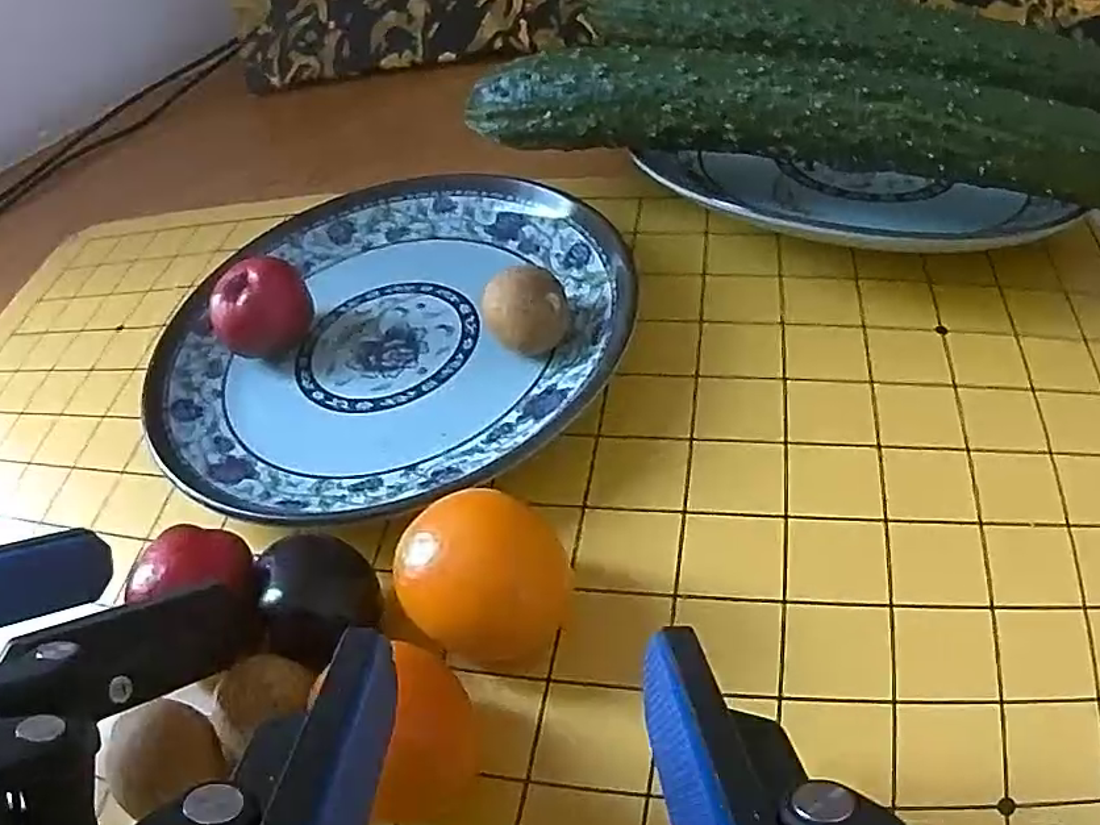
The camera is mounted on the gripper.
Question: What's the depth to the apple located at [255, 303]?
(A) 8.5 cm
(B) 22.2 cm
(C) 35.8 cm
(D) 13.7 cm
Answer: B

Question: Would a ruler show the brown round fruit located at [525, 309] as wider than 1.4 cm?
(A) Yes
(B) No
Answer: A

Question: Who is nearer to the camera, the brown round fruit located at [525, 309] or the orange located at [482, 576]?
(A) the brown round fruit
(B) the orange
Answer: B

